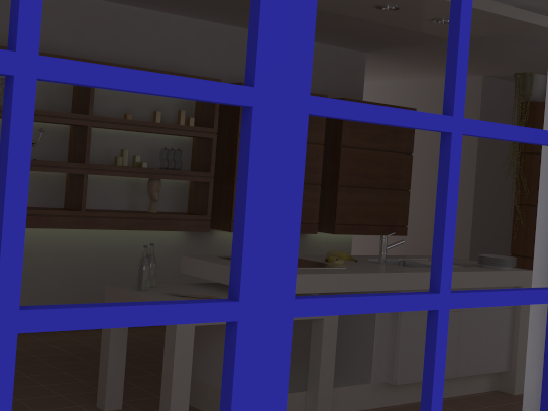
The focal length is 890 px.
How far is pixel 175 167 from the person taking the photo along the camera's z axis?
6952 mm

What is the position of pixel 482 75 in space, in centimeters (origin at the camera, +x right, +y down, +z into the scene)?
(222, -138, 939)

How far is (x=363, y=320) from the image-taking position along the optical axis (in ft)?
16.6

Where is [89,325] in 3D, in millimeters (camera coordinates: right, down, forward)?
(-256, 166, 1261)

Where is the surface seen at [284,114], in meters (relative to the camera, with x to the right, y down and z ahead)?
(0.02, -0.15, 1.44)

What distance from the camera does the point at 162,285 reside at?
4.94m

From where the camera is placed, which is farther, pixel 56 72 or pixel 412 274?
pixel 412 274

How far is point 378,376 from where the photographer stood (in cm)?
517

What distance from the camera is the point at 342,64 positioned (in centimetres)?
822

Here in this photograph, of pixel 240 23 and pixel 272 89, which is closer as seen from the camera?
pixel 272 89

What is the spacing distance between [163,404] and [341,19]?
11.6ft

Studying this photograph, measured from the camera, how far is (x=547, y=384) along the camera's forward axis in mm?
1946

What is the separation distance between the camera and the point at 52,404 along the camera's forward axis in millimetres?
4804

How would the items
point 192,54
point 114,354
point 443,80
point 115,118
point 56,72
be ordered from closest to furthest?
point 56,72 → point 114,354 → point 115,118 → point 192,54 → point 443,80

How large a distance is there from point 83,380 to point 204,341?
0.94 metres

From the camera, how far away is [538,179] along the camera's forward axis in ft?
22.2

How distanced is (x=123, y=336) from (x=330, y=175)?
3523 mm

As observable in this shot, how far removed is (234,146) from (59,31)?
1609 millimetres

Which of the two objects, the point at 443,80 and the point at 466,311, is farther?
the point at 443,80

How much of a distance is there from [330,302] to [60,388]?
3.94 m

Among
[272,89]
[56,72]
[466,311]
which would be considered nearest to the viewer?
[56,72]

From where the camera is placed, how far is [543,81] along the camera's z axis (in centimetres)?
682

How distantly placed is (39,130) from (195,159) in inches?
53.0
